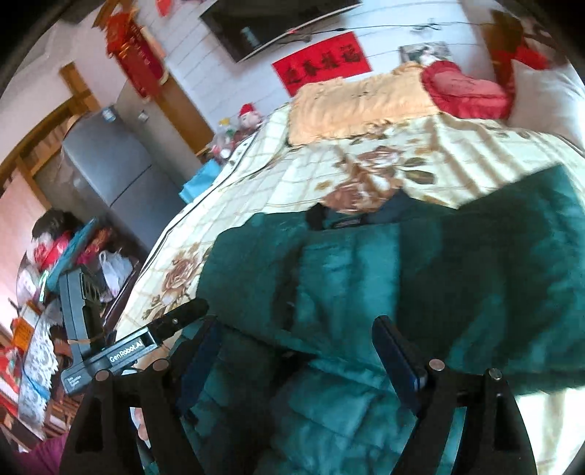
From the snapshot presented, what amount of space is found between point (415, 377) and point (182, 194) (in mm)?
1343

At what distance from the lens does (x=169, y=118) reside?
1341mm

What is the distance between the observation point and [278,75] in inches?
36.95

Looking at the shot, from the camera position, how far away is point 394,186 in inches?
13.93

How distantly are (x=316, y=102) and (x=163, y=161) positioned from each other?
1.63 m

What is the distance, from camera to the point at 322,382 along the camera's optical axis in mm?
185

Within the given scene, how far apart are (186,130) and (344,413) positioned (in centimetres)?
192.1

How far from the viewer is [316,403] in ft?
0.56

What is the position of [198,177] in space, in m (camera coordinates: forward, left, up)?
(1.054, 0.507, 0.428)

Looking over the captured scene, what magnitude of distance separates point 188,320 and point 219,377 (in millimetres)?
102

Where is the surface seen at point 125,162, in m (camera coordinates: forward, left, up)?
(1.243, 1.287, 0.736)

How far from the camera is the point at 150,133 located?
4.927 feet

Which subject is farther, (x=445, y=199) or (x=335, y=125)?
(x=335, y=125)

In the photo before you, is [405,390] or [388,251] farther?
[388,251]

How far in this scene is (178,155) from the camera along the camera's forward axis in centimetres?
165.3

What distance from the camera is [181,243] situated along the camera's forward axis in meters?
0.69

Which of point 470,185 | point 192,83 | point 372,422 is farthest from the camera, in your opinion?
point 192,83

